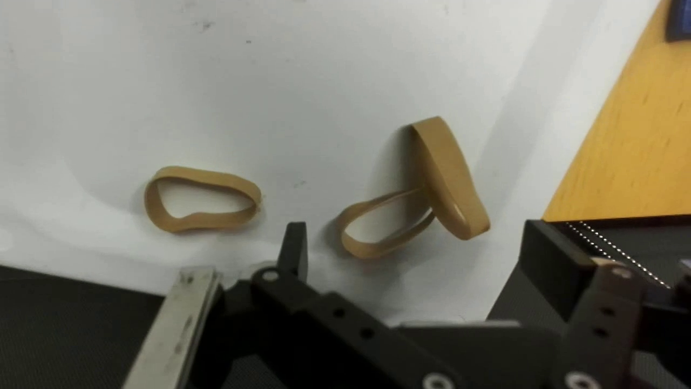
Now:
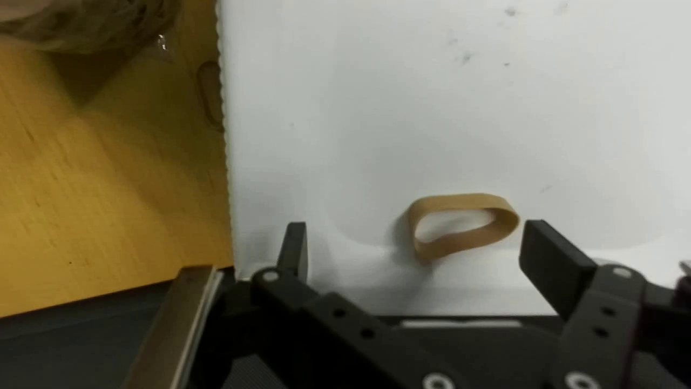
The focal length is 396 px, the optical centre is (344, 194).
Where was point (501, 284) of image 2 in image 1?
hidden
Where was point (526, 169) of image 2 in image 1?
[278, 158]
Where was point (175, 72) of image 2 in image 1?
hidden
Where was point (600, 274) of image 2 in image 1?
on the gripper
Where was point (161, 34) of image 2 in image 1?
out of view
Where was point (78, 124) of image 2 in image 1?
out of view
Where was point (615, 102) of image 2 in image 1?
[363, 105]
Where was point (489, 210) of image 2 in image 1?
[241, 195]
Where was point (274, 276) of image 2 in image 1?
on the gripper
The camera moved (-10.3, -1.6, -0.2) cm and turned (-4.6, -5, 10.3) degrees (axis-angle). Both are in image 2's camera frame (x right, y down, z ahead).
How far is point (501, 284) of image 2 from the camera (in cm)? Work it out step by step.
Same point in image 1: hidden, so can't triangulate
Depth ≈ 21.5 cm
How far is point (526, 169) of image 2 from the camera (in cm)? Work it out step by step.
Same point in image 1: (278, 158)
Lens distortion: small
Without the rotation = (278, 158) rotated by (4.6, 5, -10.3) degrees = (304, 136)
Disparity in x = 304 - 526 = -222 px
Pixels from centre = 304 - 344 = -40 px
Depth = (focal length × move right - pixels from centre × move ahead) / disparity = (396 × (-10.3) - (-40) × (-0.2)) / (-222) = (-4078.8 - 8) / (-222) = -4086.8 / (-222) = 18.4 cm
